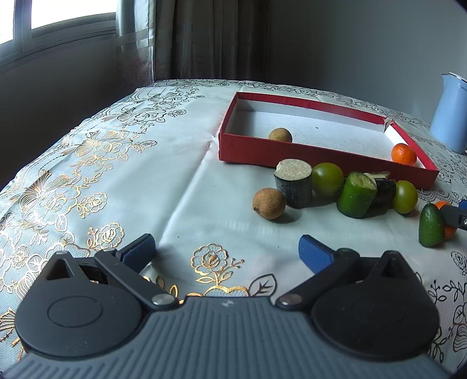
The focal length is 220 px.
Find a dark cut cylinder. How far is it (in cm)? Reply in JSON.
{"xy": [292, 175], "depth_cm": 17.7}
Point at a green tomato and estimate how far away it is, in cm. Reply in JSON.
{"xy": [406, 198], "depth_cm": 16.8}
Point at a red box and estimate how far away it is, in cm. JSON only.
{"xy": [352, 131], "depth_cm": 33.8}
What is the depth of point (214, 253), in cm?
14.6
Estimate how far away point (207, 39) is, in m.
0.727
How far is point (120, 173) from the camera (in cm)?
22.1
